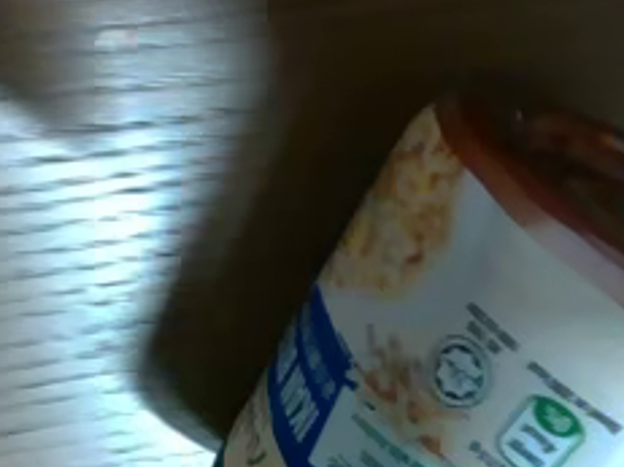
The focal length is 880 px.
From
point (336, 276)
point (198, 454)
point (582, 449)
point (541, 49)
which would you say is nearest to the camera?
point (582, 449)

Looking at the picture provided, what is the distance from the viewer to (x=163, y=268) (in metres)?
0.130

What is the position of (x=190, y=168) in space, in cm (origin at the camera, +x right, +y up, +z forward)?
(-1.7, 0.9, 12.3)

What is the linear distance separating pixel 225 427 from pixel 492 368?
7.6 cm

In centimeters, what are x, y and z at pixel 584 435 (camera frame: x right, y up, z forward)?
(2.6, -1.9, 8.2)

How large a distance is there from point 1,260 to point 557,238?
0.078 m

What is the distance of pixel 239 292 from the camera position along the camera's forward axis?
0.136 metres

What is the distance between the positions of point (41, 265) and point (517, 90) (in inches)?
2.84

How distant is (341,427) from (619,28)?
0.071 m

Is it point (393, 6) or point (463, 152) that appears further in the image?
point (393, 6)

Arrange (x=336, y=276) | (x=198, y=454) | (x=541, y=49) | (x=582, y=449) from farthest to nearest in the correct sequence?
(x=198, y=454) > (x=541, y=49) > (x=336, y=276) > (x=582, y=449)

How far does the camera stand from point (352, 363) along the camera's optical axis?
0.318ft

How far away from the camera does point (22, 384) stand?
0.444ft

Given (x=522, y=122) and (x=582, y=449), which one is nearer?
(x=582, y=449)

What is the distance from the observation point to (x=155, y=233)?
12.7 cm

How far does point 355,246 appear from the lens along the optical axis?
4.06 inches

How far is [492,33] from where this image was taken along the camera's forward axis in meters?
0.124

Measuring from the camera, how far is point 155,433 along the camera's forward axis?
0.148m

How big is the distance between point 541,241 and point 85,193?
0.065 metres

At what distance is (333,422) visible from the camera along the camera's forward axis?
97 millimetres

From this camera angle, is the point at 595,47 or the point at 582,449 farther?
the point at 595,47

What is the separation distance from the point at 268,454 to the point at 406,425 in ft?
0.070

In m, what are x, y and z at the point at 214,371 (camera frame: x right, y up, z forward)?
(-0.016, -0.023, 0.144)
